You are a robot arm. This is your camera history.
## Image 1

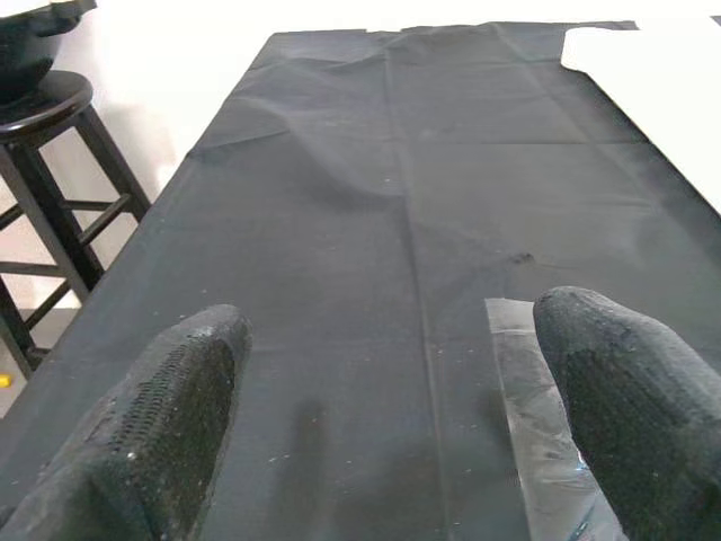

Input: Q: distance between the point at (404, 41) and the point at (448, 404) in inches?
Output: About 22.1 inches.
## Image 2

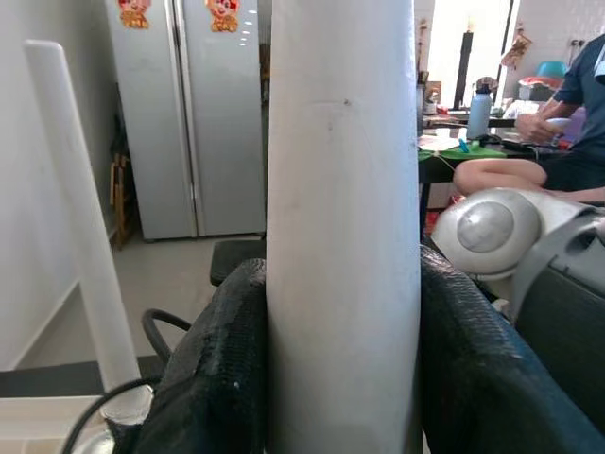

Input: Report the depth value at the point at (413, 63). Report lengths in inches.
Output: About 2.9 inches.
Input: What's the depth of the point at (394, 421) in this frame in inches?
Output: About 2.7 inches.
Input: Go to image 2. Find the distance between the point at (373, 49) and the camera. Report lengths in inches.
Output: About 2.6 inches.
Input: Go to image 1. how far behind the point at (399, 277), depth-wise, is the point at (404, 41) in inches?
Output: About 14.1 inches.
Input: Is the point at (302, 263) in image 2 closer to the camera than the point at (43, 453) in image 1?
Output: Yes.
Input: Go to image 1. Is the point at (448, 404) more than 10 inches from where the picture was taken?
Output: No.
